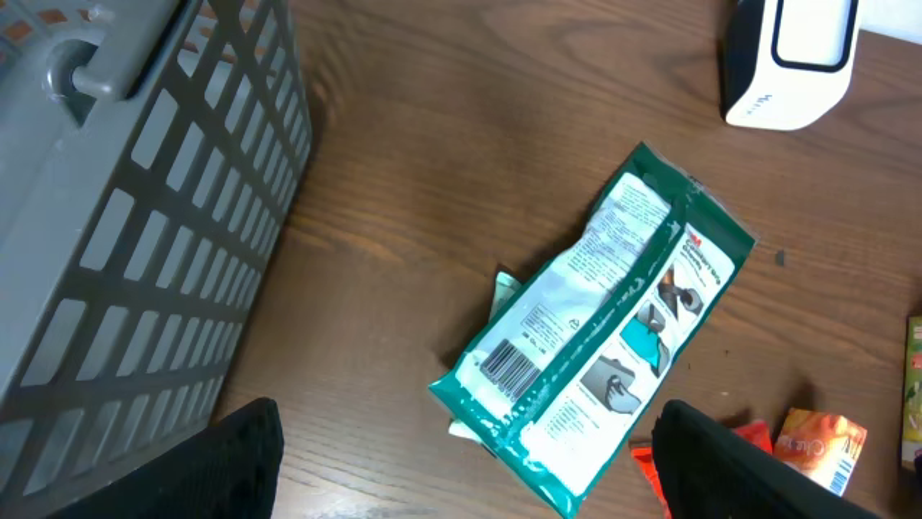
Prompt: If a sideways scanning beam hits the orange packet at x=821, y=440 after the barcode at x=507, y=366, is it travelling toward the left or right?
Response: right

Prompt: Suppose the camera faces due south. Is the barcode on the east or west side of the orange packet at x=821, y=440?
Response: east

